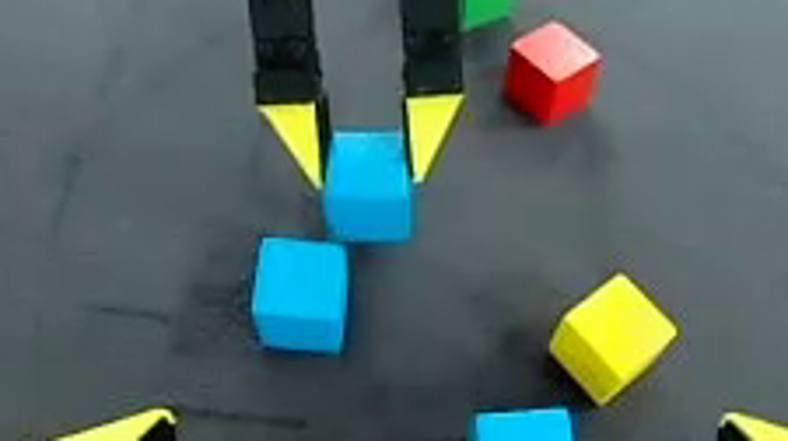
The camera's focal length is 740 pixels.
Prompt: Horizontally in the camera view, the space between the yellow cube at pixel (x=607, y=341) and the gripped blue cube at pixel (x=365, y=176) lies on which side of the gripped blue cube at pixel (x=365, y=176), right or left?
Response: right

Prompt: Starting at the yellow cube at pixel (x=607, y=341) in the picture, which horizontal direction leads away from the gripped blue cube at pixel (x=365, y=176), right or left?
Response: right

Prompt: If the image is read out row by row starting from the top, is the yellow cube at pixel (x=607, y=341) reached before the red cube at pixel (x=555, y=68)?
Response: no

Prompt: Which direction, right or left, would you tug the red cube at pixel (x=555, y=68) to get it nearer the middle of the image?
Response: left

